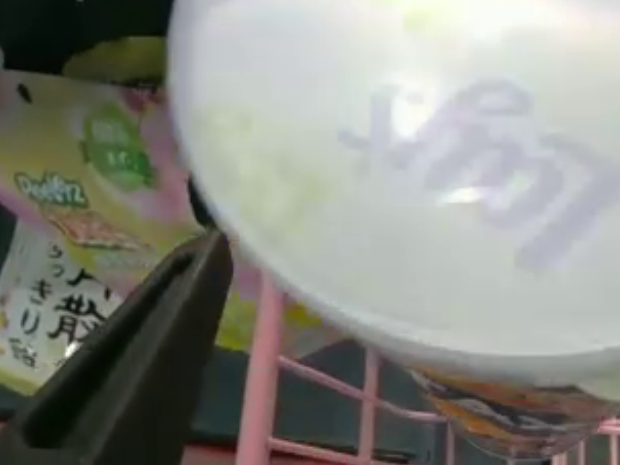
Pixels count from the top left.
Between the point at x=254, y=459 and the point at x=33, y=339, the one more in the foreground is the point at x=254, y=459.
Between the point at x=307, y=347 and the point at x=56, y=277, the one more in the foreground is the point at x=307, y=347.
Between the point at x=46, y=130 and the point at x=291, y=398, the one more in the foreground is the point at x=46, y=130.
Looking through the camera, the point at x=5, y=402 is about 49.6 cm away.
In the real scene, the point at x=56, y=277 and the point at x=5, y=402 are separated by 9.5 cm, point to point.
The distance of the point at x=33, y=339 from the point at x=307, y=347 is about 19.8 cm.
